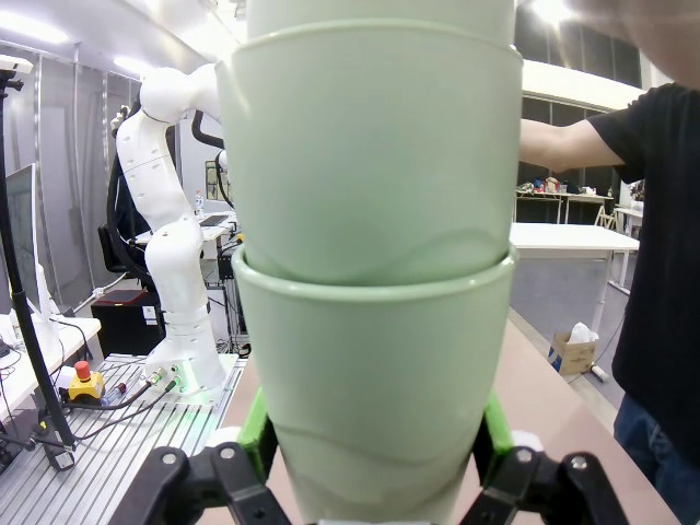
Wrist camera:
Looking through the camera, point (x=226, y=299) is about 245.5 cm away.
The straight-line distance between point (x=60, y=384) and point (x=226, y=299) is 167.7 cm.
The distance between the lens and the lowest cup at (x=372, y=383) is 7.6 cm.
The z-distance from the camera to point (x=395, y=481) is 9.0 cm.
The depth of point (x=606, y=353) is 251.4 cm.
Measured from the camera, point (x=60, y=384) is 78.4 cm away.
From the viewpoint of this photo, point (x=598, y=455) is 44.7 cm away.
Along the camera's viewing axis, point (x=271, y=148) is 6.4 cm out.
